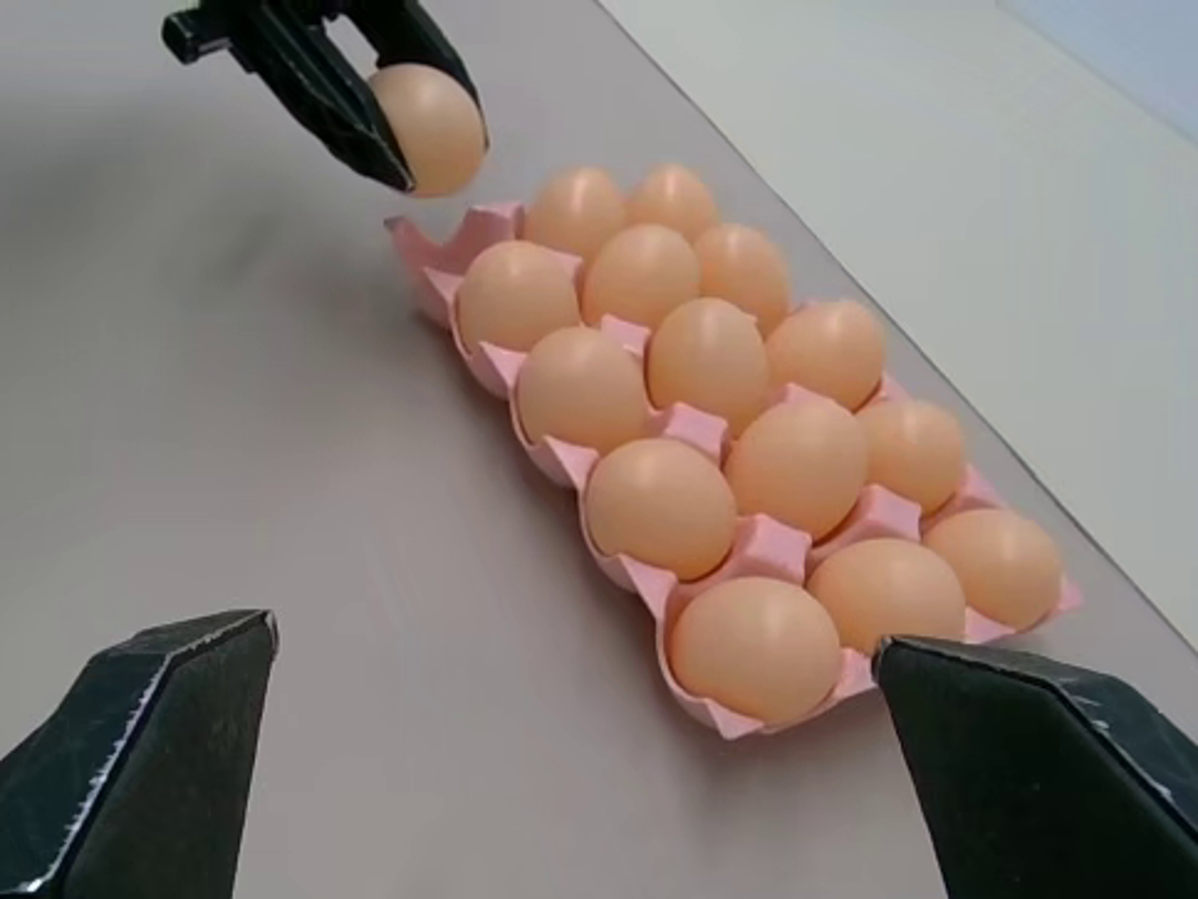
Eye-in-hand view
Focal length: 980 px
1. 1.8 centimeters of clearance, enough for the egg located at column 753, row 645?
No.
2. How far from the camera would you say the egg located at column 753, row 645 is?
23.5 centimeters.
